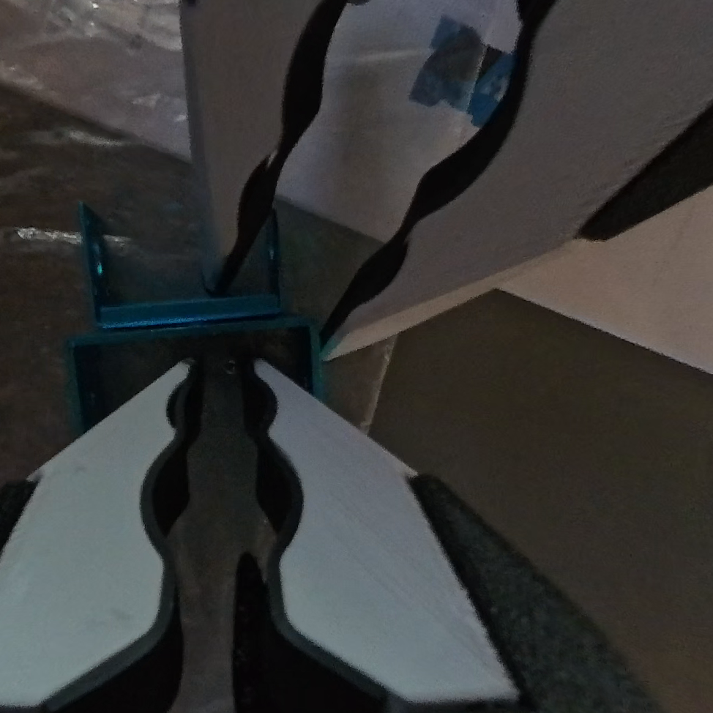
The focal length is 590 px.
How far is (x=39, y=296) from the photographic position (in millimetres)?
140

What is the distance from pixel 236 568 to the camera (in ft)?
0.517

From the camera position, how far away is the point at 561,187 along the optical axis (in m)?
0.099

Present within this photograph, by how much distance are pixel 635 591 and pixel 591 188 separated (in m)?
0.133

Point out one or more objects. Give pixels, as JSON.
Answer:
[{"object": "small dark screw", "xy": [230, 365]}]

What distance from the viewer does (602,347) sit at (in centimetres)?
17.3

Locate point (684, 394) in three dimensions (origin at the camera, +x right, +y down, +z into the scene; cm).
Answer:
(8.3, 1.2, 17.9)

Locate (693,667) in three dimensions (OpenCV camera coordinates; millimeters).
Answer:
(95, 94, 190)

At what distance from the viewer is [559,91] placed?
91 mm

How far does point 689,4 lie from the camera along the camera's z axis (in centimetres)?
8.3

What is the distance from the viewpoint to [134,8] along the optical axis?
139 millimetres

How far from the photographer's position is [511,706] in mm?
64
